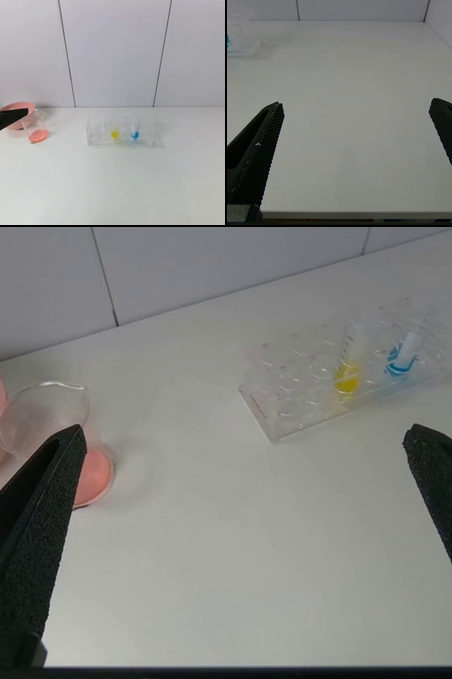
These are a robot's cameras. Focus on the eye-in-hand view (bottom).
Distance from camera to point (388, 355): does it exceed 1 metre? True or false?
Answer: false
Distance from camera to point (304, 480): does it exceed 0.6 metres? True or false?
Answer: false
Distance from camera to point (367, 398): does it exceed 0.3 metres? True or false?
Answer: true
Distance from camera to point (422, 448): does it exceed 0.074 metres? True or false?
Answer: true
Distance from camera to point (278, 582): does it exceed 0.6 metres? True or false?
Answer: false
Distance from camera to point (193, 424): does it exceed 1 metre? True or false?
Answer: false
